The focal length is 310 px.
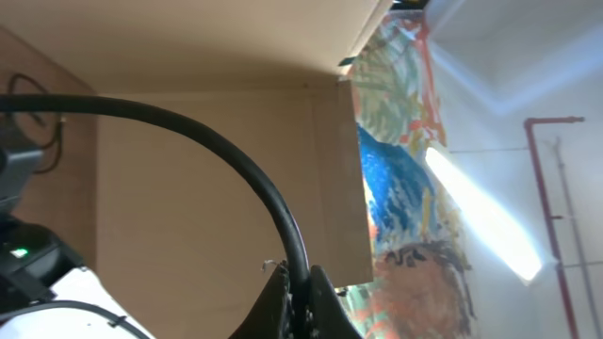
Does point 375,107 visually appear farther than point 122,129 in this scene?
Yes

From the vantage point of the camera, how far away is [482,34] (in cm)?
222.1

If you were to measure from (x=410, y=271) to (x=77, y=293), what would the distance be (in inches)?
91.76

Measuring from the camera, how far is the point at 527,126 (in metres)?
1.867

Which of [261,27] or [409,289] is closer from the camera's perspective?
[261,27]

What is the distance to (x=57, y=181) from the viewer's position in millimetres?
706

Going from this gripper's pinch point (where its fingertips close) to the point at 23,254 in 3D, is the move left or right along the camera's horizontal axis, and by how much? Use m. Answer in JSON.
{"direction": "left", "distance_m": 0.224}

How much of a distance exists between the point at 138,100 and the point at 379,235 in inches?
73.70

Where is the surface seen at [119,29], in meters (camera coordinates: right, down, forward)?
(-0.370, -0.285, 0.611)

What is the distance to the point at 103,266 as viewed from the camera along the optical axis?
845 millimetres

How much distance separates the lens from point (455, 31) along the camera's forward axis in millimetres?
2387

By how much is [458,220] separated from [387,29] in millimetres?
1628

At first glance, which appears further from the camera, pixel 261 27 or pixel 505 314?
pixel 505 314

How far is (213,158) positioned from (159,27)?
394mm

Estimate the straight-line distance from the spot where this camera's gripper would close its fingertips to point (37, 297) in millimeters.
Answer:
253

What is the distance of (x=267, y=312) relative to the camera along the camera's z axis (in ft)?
0.208

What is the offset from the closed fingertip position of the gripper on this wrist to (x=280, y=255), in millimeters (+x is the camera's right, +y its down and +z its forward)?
(-64, 220, 811)

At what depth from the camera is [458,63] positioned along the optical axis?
2422 millimetres

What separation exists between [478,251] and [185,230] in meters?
2.155

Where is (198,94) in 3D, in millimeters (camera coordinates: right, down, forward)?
(-317, -231, 931)

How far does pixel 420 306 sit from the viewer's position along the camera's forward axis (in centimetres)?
223.7

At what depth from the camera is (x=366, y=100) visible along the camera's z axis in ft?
7.912

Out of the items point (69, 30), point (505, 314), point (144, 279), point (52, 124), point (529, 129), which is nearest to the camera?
point (69, 30)

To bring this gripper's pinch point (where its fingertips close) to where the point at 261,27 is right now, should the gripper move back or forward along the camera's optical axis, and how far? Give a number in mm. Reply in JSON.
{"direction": "forward", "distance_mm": 551}

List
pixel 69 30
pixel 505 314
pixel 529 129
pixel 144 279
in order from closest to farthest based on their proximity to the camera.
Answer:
pixel 69 30
pixel 144 279
pixel 529 129
pixel 505 314

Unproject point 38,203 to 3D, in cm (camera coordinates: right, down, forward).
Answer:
(-56.2, 7.2, 64.3)

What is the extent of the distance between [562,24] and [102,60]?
2.318 metres
